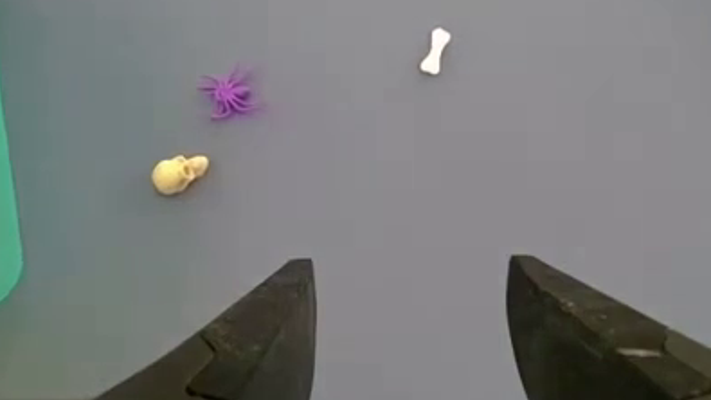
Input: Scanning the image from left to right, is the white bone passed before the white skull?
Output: no
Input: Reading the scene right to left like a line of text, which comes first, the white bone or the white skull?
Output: the white bone
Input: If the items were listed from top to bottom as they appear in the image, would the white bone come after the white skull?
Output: no
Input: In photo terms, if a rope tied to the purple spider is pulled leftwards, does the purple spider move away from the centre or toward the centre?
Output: away from the centre
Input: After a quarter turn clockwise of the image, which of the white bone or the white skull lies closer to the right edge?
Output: the white bone
